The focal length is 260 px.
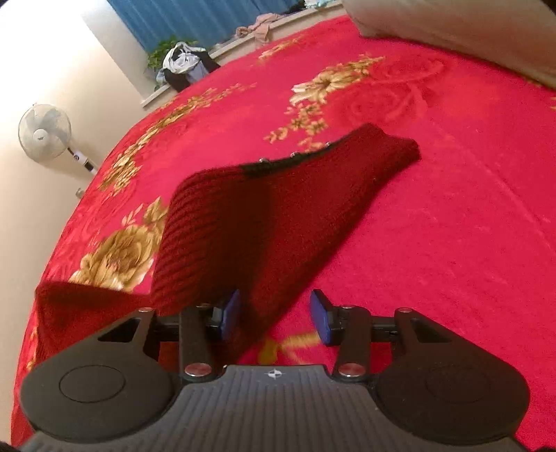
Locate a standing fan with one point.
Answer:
(45, 132)

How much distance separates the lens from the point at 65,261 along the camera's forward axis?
1.552 ft

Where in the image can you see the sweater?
(263, 216)

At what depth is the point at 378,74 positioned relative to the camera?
0.341 metres

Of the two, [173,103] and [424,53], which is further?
[173,103]

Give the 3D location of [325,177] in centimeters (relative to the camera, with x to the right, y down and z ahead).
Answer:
(4.1, -4.5, 20.7)

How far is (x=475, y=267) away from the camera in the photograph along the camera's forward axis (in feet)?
0.412

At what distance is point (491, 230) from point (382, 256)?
8.4 centimetres

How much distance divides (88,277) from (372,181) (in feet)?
1.433

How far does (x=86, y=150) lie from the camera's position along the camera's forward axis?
149.9 cm

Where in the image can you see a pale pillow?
[468,27]

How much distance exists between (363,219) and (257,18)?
5.746 feet

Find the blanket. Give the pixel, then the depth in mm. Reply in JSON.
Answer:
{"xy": [434, 243], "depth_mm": 150}

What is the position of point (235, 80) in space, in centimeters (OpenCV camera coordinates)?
(-11.9, -45.9, 68.3)

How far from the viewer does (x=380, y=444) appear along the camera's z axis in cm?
3.3

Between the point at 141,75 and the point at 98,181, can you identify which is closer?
the point at 98,181

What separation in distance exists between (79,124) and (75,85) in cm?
30.5

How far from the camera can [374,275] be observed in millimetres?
157

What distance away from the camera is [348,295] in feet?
0.517

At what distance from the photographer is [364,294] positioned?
153 mm

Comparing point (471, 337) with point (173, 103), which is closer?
point (471, 337)
